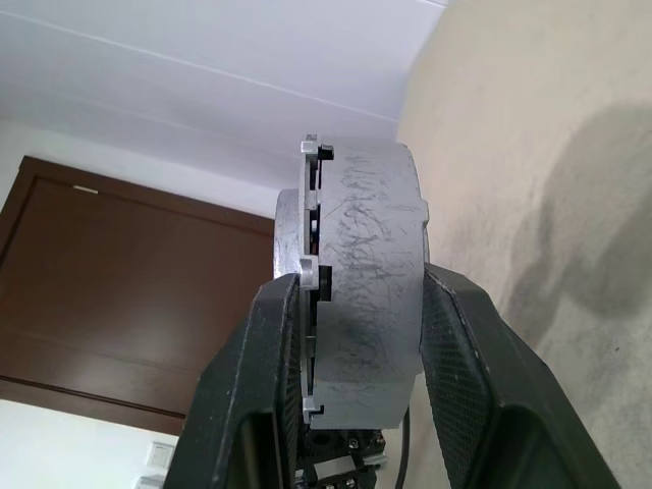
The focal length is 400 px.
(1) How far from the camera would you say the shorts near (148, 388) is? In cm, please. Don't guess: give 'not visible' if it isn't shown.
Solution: not visible
